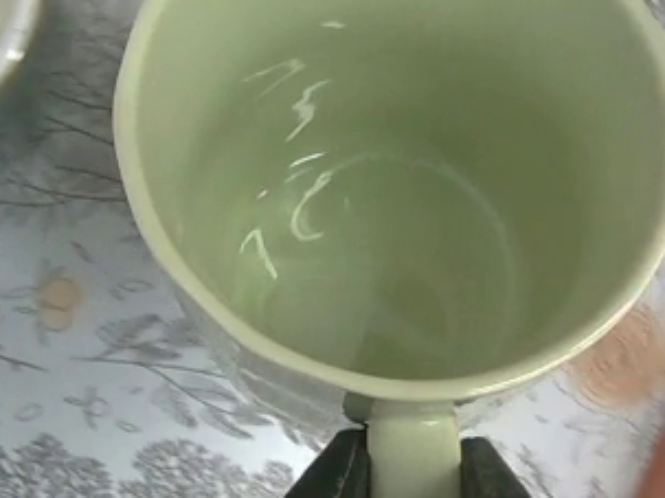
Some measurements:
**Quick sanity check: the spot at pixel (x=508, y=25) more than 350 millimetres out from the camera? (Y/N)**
N

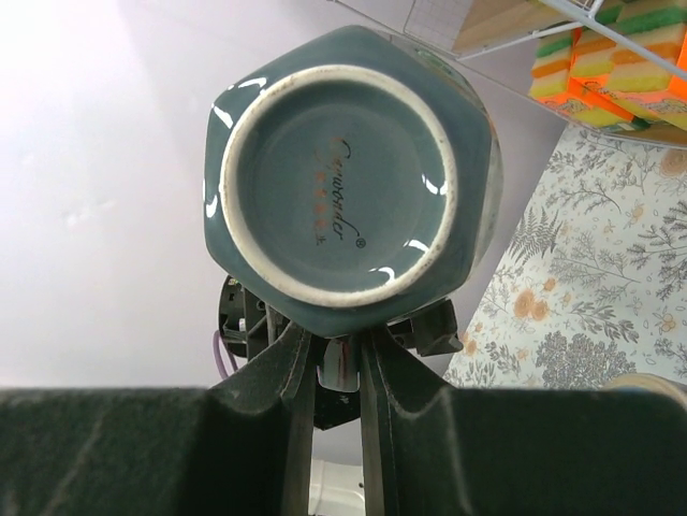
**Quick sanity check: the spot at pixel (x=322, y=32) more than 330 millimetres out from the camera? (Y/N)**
Y

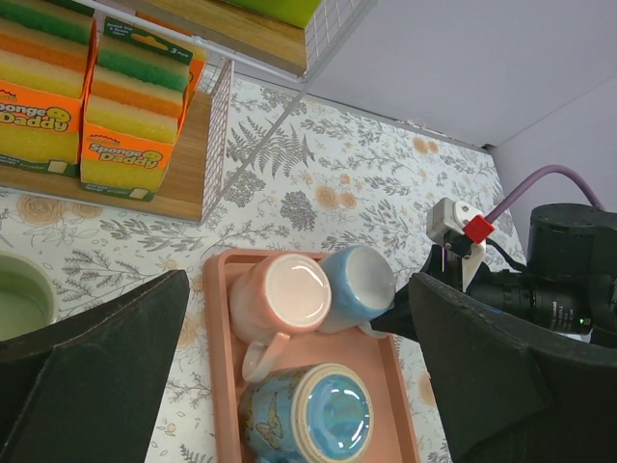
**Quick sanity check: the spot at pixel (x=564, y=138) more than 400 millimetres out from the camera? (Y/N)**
Y

